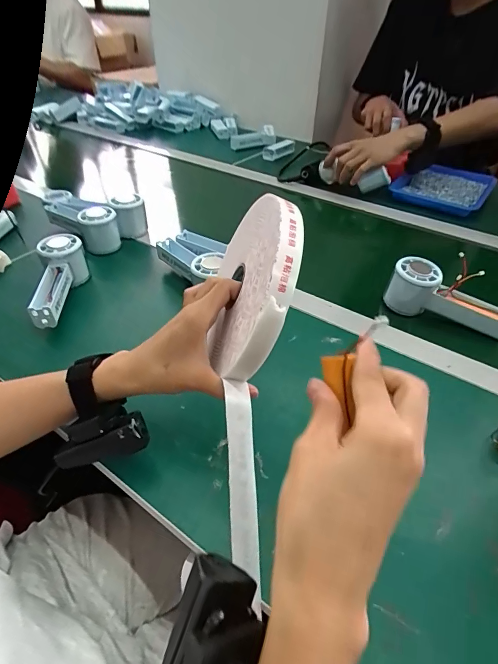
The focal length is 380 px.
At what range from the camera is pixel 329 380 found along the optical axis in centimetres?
22.0

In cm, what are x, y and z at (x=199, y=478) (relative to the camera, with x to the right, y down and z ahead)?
(-4.4, 12.9, 33.4)

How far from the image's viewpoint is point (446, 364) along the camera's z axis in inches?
17.02

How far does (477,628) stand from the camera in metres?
0.256

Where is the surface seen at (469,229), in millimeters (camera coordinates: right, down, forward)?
(396, -184, 678)

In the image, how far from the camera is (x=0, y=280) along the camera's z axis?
0.559 meters

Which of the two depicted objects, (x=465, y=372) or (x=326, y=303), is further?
(x=326, y=303)

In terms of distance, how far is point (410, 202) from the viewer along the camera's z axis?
754 millimetres

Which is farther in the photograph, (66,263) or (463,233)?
(463,233)

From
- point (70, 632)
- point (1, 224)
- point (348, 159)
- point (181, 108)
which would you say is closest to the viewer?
point (70, 632)

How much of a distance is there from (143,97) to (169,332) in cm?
114.7

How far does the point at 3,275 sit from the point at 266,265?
0.480 metres

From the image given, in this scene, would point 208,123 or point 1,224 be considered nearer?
point 1,224

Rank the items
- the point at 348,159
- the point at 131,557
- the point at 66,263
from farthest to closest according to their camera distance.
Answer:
the point at 348,159, the point at 66,263, the point at 131,557

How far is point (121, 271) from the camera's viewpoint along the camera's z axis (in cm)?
58.3

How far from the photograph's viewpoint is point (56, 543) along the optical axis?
422 millimetres

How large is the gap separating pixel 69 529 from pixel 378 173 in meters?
0.769

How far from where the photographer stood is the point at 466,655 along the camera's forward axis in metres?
0.245

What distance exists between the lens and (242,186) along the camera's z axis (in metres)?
0.867

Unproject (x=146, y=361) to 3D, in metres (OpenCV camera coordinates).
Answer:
(-0.082, 0.024, 0.299)

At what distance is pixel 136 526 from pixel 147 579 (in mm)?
58

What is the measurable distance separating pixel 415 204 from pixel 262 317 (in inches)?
25.11

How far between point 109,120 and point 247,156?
17.86 inches
